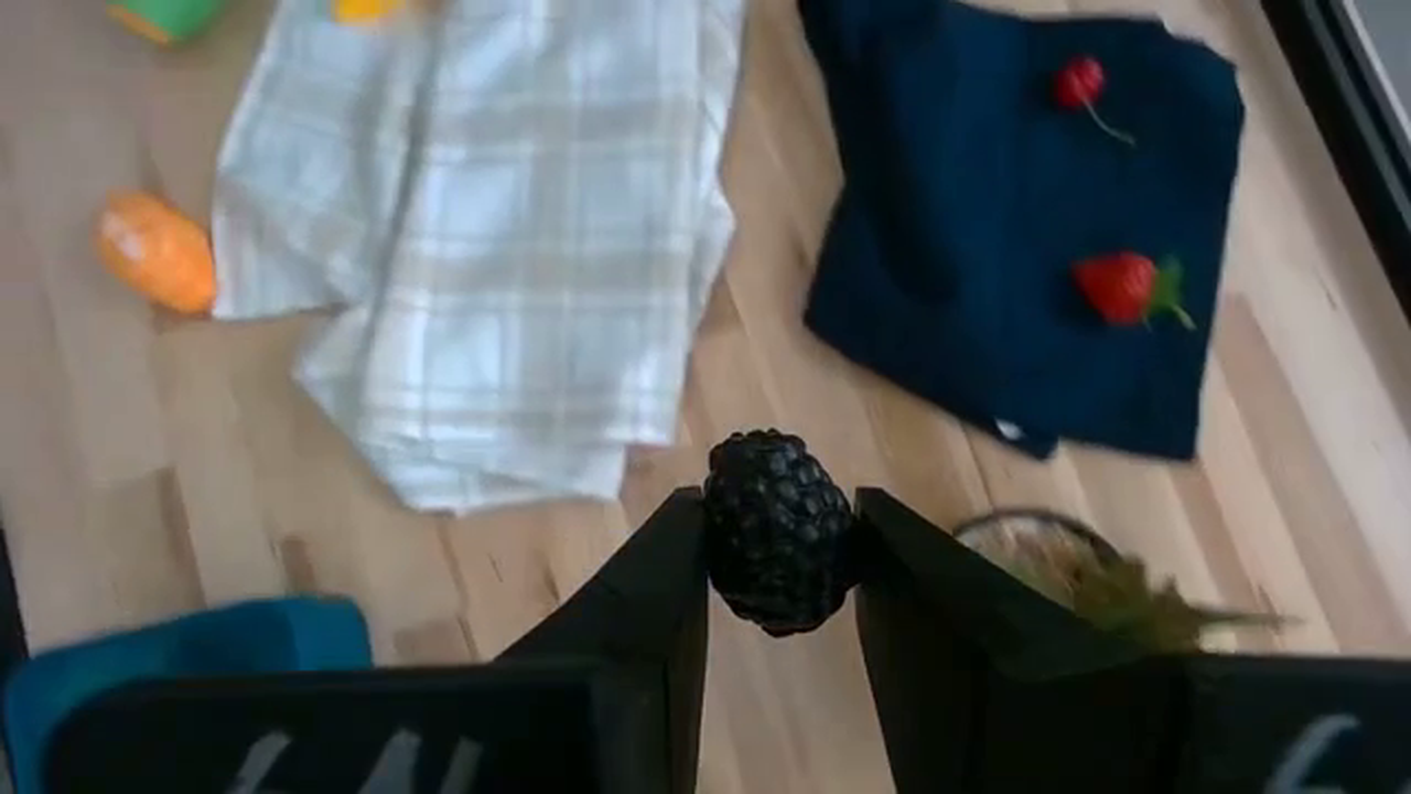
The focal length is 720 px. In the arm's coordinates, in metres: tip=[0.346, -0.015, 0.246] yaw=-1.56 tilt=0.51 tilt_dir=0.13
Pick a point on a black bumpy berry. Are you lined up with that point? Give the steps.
Black bumpy berry: at (777, 530)
Where the gripper would land: (789, 517)
Offset right in the image ≈ -0.002 m
Offset up in the image ≈ -0.001 m
Image right, in the arm's axes = (cos(yaw), sin(yaw)) = (cos(-1.56), sin(-1.56)) = (0.011, -1.000)
Image up, in the arm's axes = (-sin(yaw), cos(yaw)) = (1.000, 0.011)
Move = offset right × image right + offset up × image up = -0.002 × (0.011, -1.000) + (-0.001) × (1.000, 0.011) = (-0.001, 0.002) m
Goal = tip + move = (0.346, -0.015) + (-0.001, 0.002) = (0.345, -0.013) m
Distance to move = √((-0.001)² + 0.002²) = 0.002 m
Lined up (within 0.02 m)? 0.002 < 0.02, so yes
